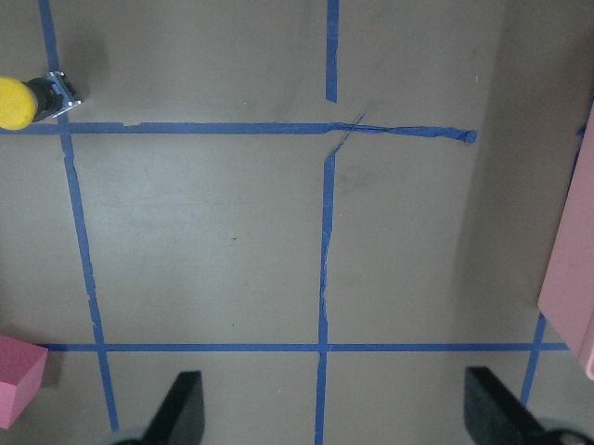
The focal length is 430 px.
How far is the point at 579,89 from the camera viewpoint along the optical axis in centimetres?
38.2

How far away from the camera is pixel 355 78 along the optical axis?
1.240 feet

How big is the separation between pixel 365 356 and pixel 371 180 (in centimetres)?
19.9

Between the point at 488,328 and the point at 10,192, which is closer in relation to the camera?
the point at 10,192

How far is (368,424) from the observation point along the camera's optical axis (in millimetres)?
507

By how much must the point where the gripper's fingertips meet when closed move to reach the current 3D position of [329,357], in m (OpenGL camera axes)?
(0.023, -0.089, -0.315)

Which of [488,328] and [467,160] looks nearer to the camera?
[467,160]

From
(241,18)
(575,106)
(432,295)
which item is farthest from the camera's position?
(432,295)

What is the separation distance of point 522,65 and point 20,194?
476mm

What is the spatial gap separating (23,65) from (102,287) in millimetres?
220

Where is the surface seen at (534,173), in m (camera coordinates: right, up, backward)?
(0.223, 0.048, -0.408)

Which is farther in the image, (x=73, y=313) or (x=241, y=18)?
(x=73, y=313)

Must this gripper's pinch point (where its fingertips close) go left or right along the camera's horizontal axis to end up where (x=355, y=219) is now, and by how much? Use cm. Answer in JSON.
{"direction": "right", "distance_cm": 4.4}

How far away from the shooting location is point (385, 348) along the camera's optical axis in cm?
47.2

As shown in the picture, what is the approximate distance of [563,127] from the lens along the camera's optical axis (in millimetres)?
394

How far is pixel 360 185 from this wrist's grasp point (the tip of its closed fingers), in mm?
272

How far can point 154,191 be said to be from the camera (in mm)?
411

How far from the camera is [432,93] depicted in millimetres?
383

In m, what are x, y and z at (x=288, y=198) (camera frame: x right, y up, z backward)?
(-0.010, 0.024, -0.414)

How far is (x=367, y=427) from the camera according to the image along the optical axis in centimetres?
50.9

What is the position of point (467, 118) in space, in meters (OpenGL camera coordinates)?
(0.153, 0.096, -0.390)

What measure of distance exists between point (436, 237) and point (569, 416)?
0.959 feet

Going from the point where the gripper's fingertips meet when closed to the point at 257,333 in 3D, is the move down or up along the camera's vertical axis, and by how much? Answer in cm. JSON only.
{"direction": "down", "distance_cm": 6.0}

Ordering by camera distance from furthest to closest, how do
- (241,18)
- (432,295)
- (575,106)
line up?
1. (432,295)
2. (575,106)
3. (241,18)

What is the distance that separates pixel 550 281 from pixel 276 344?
0.951 ft

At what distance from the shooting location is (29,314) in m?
0.455

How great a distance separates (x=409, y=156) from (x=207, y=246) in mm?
214
